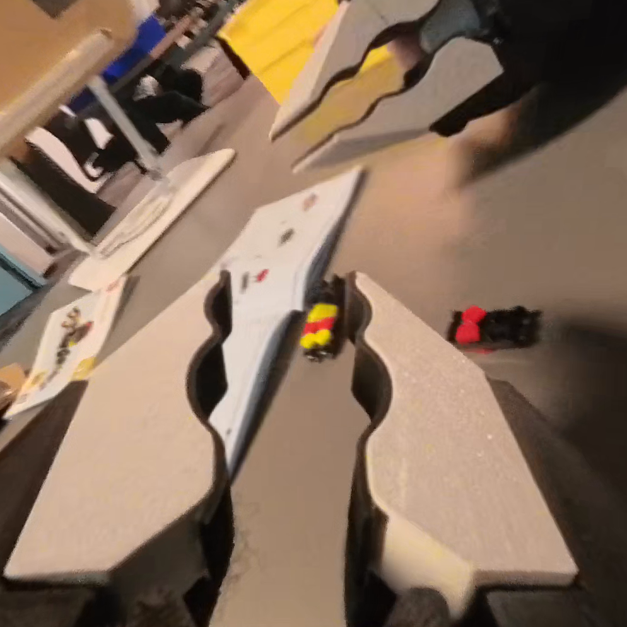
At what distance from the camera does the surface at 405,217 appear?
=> I'd say 29.1 cm.
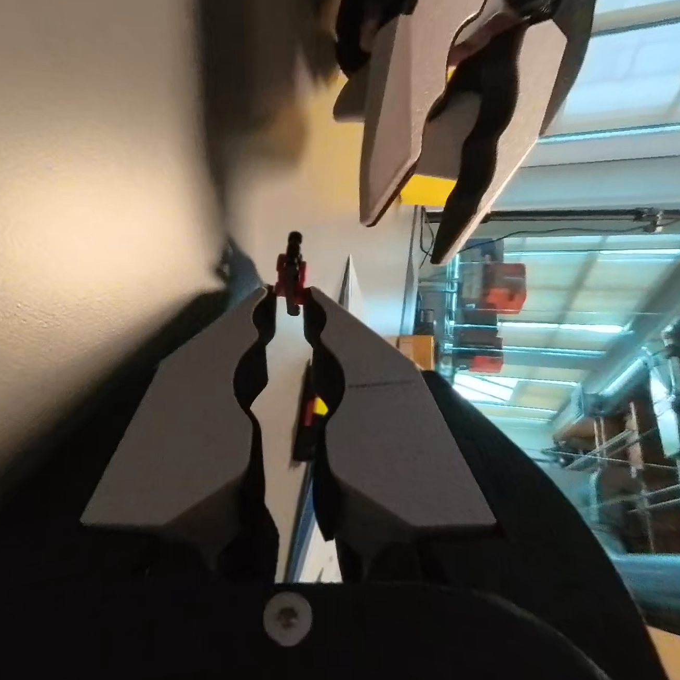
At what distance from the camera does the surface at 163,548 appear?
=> I'd say 6.0 cm.
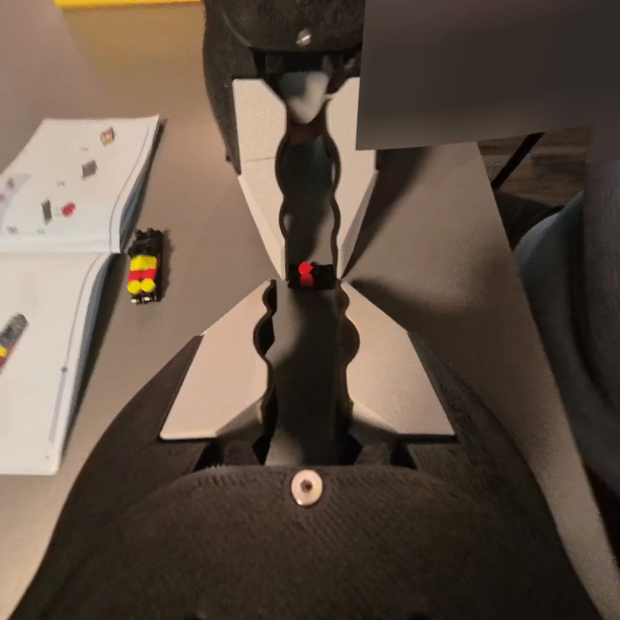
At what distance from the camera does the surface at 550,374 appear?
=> I'd say 14.9 cm.
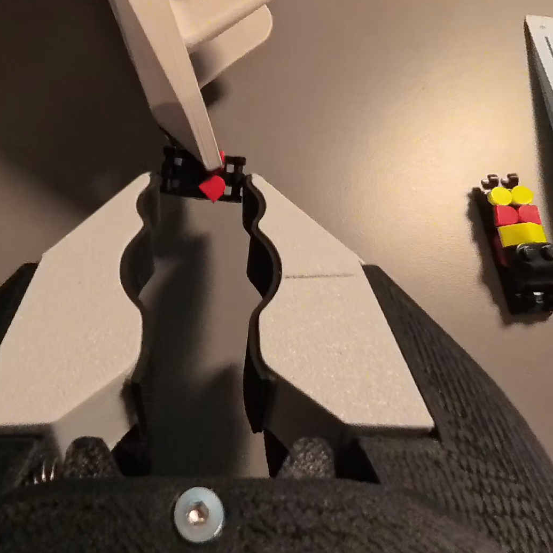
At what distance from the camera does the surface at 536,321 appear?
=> I'd say 18.2 cm.
